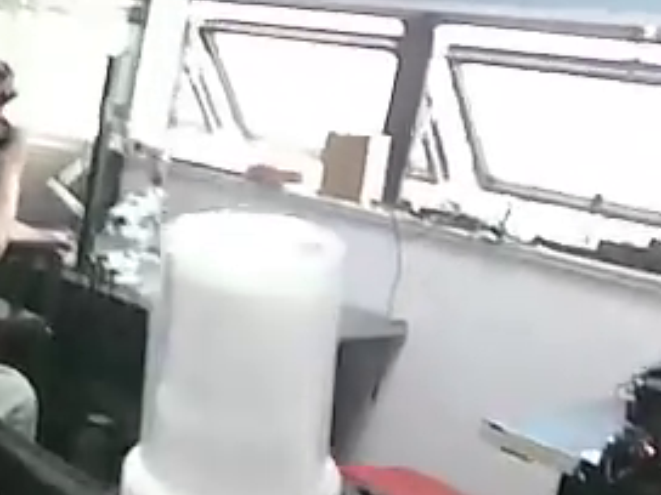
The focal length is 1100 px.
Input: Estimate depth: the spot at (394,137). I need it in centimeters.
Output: 278.6 cm
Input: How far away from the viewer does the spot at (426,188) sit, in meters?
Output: 2.741 m
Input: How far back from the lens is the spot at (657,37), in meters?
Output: 2.357 m
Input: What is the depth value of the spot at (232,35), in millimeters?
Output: 3107 mm
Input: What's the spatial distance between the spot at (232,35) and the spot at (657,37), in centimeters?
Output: 122.2 cm
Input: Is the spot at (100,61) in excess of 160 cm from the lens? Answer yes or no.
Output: yes
